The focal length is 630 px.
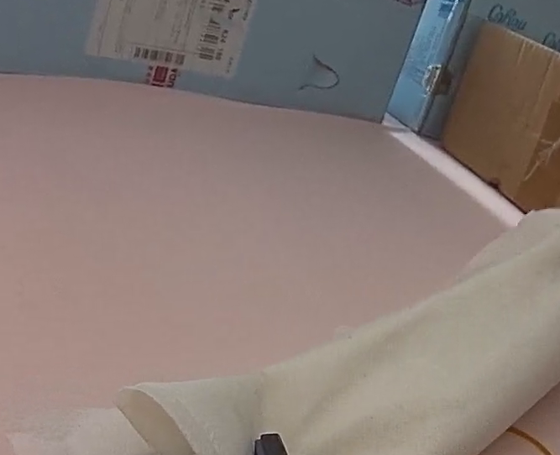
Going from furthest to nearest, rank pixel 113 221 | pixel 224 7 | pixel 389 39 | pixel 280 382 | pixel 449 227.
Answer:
1. pixel 389 39
2. pixel 224 7
3. pixel 449 227
4. pixel 113 221
5. pixel 280 382

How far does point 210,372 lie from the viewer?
205 mm

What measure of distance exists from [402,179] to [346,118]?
0.133 m

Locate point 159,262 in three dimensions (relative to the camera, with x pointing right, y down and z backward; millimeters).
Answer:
(-50, 14, -257)

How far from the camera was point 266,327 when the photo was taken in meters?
0.240

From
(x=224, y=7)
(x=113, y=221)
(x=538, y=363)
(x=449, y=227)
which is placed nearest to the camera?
(x=538, y=363)

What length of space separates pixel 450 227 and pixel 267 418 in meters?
0.286

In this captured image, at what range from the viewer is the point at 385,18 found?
1.810ft

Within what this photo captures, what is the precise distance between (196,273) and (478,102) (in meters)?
0.417

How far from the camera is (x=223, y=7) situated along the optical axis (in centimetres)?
48.5

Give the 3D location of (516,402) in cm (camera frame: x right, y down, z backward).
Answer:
(8.9, 6.3, -21.5)

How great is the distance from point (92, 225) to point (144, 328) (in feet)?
0.246

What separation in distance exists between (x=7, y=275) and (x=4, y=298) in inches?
0.59

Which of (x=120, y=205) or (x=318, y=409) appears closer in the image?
(x=318, y=409)

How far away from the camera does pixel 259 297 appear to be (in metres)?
0.258

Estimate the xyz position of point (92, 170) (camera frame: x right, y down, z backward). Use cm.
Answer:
(-9.8, -3.1, -31.9)

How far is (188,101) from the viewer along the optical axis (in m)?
0.481

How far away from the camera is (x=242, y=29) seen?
502 mm

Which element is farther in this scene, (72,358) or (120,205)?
(120,205)

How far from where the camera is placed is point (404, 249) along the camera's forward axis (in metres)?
0.355

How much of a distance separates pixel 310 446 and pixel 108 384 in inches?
2.56

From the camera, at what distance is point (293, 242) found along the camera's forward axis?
31.6 cm
